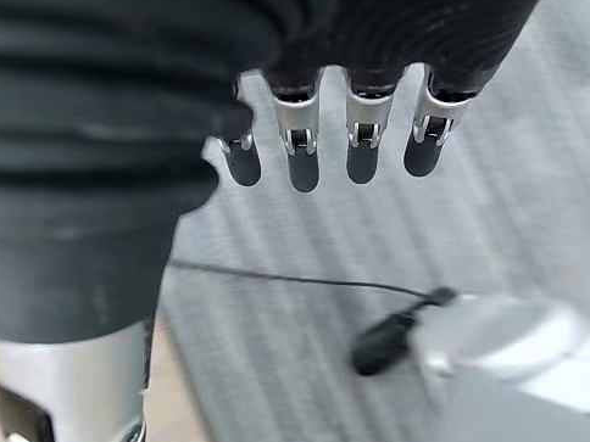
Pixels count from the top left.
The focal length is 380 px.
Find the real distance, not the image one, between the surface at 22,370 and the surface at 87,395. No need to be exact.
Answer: 1 cm
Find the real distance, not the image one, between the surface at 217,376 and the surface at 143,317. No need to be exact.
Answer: 59 cm
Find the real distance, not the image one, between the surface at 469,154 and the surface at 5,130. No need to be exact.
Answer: 65 cm
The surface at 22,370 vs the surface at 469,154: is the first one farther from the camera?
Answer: no
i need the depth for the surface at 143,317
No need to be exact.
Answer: 7 cm
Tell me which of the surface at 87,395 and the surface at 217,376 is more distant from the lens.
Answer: the surface at 217,376
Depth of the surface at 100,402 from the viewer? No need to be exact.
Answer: 6 cm
